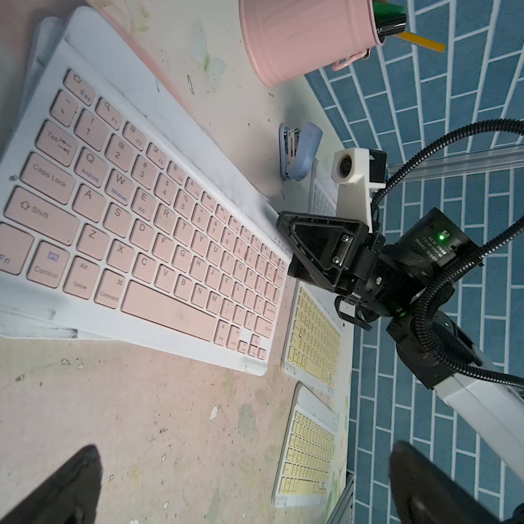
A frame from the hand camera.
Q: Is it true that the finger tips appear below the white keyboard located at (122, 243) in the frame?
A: yes
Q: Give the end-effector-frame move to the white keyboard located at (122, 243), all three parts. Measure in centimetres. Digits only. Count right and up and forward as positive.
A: (-7, 3, 10)
